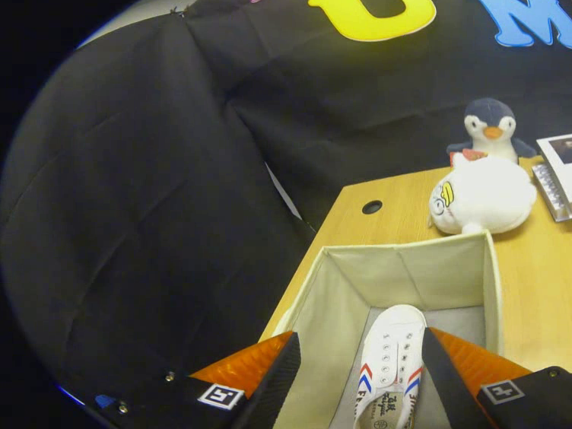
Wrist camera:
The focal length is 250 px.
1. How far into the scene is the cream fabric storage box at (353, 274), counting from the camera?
Around 29.4 centimeters.
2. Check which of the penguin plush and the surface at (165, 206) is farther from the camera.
It would be the surface at (165, 206).
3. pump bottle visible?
no
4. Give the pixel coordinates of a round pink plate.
This photo doesn't show any round pink plate.
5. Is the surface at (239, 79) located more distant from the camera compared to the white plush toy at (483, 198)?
yes
